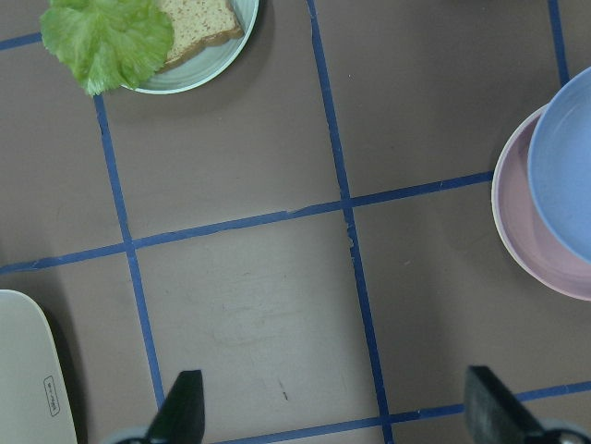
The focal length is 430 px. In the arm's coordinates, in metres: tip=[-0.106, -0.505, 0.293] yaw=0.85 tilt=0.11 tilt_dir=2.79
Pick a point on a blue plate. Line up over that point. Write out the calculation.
Blue plate: at (559, 161)
Going straight down, the gripper lands at: (323, 274)
Gap right in the picture ≈ 0.242 m
Gap up in the picture ≈ 0.113 m
Picture right, in the arm's axes = (cos(yaw), sin(yaw)) = (cos(0.85), sin(0.85)) = (0.660, 0.751)
Picture up, in the arm's axes = (-sin(yaw), cos(yaw)) = (-0.751, 0.660)
Move = gap right × picture right + gap up × picture up = 0.242 × (0.660, 0.751) + 0.113 × (-0.751, 0.660) = (0.075, 0.256) m
New position = tip + move = (-0.106, -0.505) + (0.075, 0.256) = (-0.031, -0.249) m
Distance to move = √(0.075² + 0.256²) = 0.267 m
Lined up already (within 0.02 m)? 0.267 ≥ 0.02, so no
